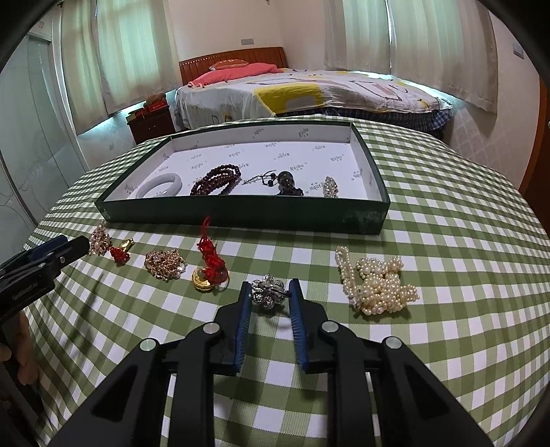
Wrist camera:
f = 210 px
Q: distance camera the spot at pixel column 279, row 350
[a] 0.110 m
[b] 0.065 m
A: [a] 0.110 m
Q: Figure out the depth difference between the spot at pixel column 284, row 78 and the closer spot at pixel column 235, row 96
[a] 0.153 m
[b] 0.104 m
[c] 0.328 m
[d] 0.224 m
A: [d] 0.224 m
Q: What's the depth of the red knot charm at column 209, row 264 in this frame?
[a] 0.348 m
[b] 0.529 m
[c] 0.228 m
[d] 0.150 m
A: [d] 0.150 m
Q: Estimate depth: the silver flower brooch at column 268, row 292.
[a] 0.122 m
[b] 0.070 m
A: [a] 0.122 m
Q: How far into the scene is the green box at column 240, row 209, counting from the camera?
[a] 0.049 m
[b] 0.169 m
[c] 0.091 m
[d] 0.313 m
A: [b] 0.169 m
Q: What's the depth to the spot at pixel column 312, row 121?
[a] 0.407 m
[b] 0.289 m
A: [b] 0.289 m
